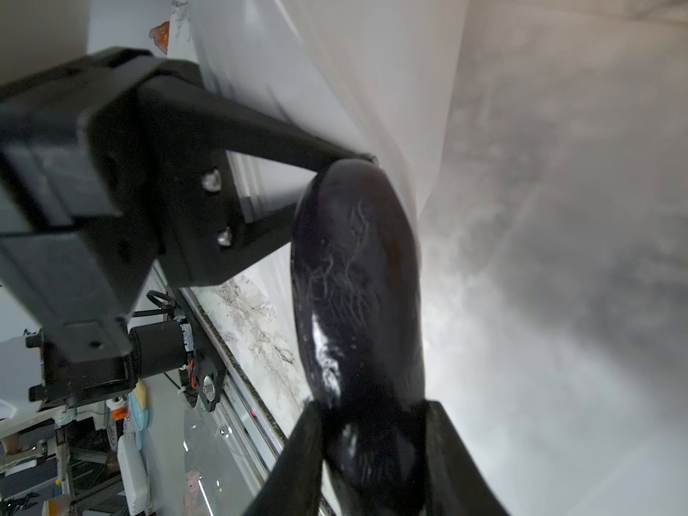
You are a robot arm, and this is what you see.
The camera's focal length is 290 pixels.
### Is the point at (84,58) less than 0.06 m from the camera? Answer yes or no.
No.

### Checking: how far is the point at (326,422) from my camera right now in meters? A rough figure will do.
Maybe 0.08 m.

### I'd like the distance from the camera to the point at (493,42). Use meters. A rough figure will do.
About 0.14 m from the camera.

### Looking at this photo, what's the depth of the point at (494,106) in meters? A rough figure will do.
0.14 m.

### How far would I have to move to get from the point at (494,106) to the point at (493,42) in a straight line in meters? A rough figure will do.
Estimated: 0.03 m.

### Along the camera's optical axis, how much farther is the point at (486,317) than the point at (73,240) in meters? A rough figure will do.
Looks like 0.08 m.

